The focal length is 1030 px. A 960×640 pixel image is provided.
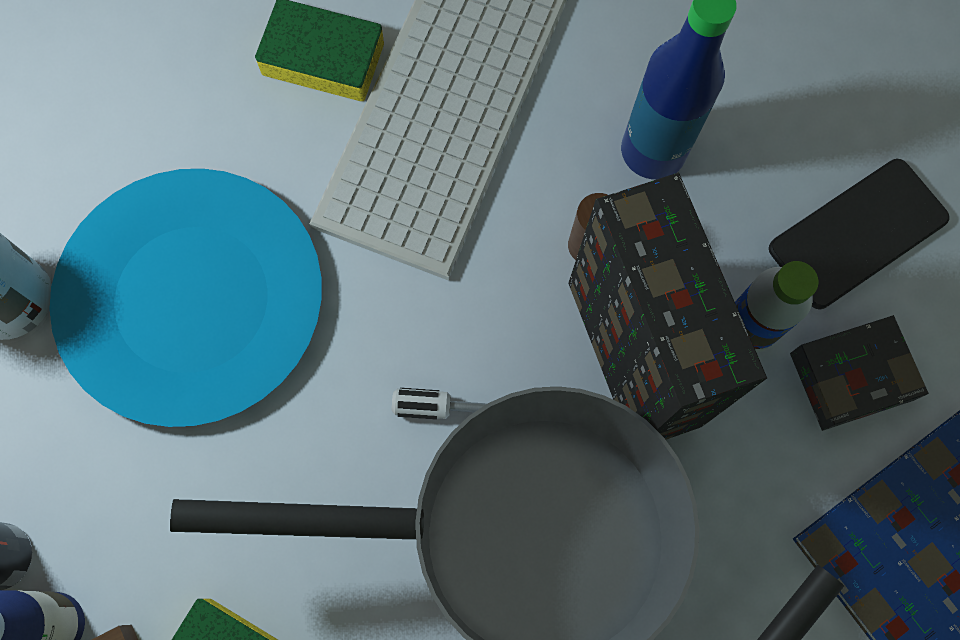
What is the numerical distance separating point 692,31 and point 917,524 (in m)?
0.433

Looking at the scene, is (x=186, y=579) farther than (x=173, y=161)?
No

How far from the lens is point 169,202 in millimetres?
891

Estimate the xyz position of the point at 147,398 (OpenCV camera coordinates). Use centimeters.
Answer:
(-27.3, 6.5, 84.3)

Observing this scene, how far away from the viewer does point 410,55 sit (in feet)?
3.044

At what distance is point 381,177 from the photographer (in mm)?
895

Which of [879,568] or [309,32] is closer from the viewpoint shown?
[879,568]

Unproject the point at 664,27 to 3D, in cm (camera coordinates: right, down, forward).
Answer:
(17.3, -27.4, 95.9)

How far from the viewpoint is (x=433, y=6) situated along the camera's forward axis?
37.21 inches

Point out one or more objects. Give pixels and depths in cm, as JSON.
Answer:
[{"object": "sponge", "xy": [320, 49], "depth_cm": 91.1}, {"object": "box", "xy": [858, 372], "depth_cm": 84.0}]

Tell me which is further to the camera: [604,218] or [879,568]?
[879,568]

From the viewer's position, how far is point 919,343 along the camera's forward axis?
2.889ft

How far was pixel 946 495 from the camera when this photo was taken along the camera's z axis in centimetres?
83.2

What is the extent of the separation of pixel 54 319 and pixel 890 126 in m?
0.754

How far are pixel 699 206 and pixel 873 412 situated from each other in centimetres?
22.9

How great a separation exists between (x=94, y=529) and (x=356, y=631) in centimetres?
22.8

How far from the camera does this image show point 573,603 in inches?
32.05

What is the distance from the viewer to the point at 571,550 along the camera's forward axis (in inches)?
32.49
